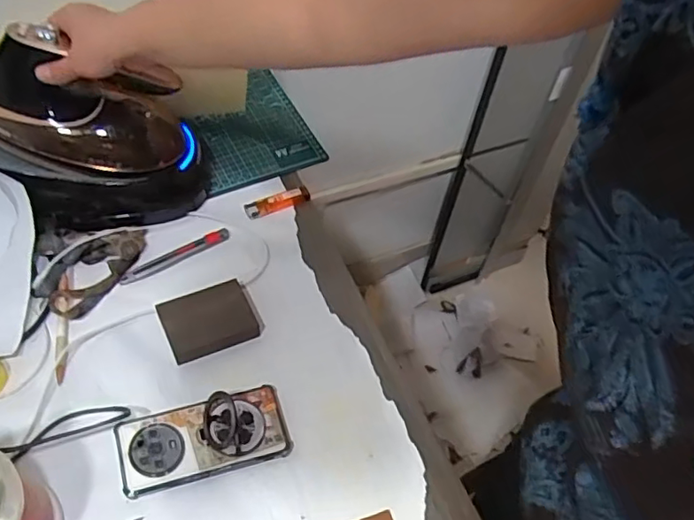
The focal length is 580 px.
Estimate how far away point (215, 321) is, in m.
0.661
